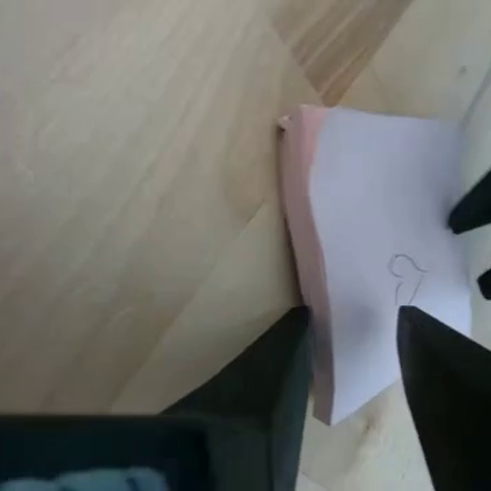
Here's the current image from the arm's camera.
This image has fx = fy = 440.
To line the gripper up with the pink notepad near <370, 171>, it should move 0.004 metres right and 0.035 metres up.
The axial distance from the jaws to the pink notepad near <370, 171> is 0.012 metres.
